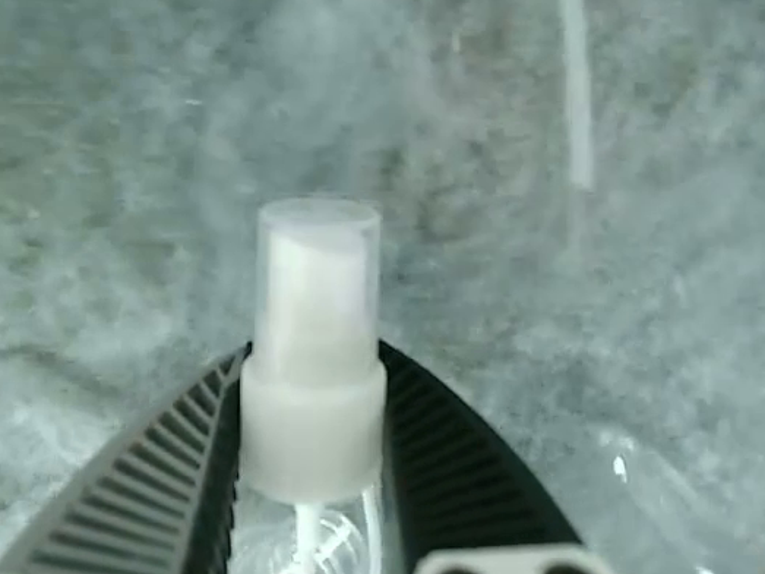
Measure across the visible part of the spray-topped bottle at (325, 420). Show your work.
Physical span ≈ 2.5 cm
Opposite edges: (242, 415), (382, 424)
Span in pixels = √((382 − 242)² + (424 − 415)²) = 140 px
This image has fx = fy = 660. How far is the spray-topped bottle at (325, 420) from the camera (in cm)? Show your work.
Distance from the camera = focal length × physical span ÷ span in pixels = 660 × 2.5 ÷ 140 = 11.8 cm
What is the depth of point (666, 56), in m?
0.126
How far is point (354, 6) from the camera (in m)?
0.124
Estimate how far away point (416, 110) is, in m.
0.130
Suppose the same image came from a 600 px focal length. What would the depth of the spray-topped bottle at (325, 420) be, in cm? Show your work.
Distance from the camera = focal length × physical span ÷ span in pixels = 600 × 2.5 ÷ 140 = 10.7 cm
